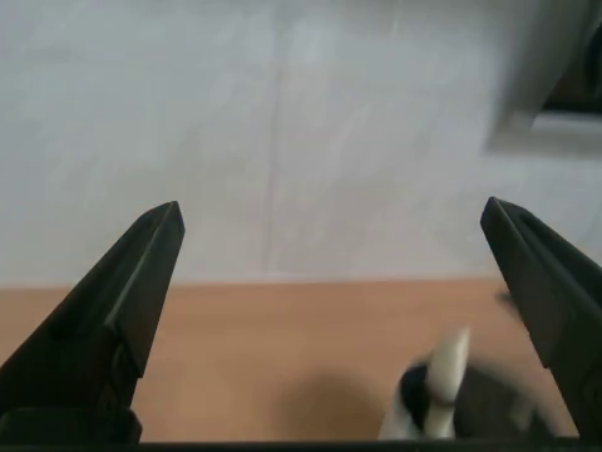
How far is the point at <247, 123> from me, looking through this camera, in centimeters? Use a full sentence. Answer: The range from the camera to the point at <247, 123> is 65.5 cm.
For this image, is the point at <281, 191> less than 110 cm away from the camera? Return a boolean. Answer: True
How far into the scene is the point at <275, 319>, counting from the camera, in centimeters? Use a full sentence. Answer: The point at <275, 319> appears at a camera distance of 69.4 cm.
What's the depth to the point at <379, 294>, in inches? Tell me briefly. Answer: The point at <379, 294> is at a depth of 31.7 in.
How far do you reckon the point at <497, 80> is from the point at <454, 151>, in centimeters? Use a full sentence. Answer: The actual distance between the point at <497, 80> and the point at <454, 151> is close to 14.0 cm.
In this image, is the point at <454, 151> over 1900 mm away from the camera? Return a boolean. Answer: False
